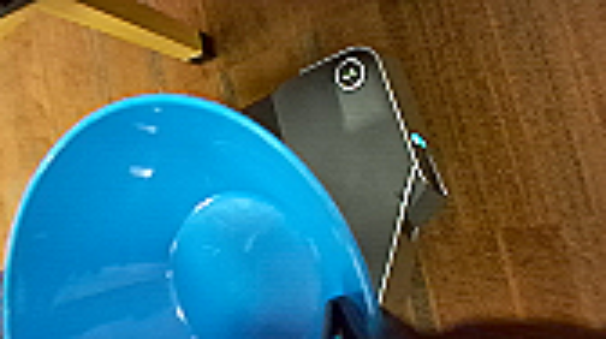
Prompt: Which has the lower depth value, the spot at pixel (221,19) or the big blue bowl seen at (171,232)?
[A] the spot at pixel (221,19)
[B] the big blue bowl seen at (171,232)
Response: B

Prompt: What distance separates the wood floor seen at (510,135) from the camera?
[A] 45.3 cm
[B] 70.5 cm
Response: B

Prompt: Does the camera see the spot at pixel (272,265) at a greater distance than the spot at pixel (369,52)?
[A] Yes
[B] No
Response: B

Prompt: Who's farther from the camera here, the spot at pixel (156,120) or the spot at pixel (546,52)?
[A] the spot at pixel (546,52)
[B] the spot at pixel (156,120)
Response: A

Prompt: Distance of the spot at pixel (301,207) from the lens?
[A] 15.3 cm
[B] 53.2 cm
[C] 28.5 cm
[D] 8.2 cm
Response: A

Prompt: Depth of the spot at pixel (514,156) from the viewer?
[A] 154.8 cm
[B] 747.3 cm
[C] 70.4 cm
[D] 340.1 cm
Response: C

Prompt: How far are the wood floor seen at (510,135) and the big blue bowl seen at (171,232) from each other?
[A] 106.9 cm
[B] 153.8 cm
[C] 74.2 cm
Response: C

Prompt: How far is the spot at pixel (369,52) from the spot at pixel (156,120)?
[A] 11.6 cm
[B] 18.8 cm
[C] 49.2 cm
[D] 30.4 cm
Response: C

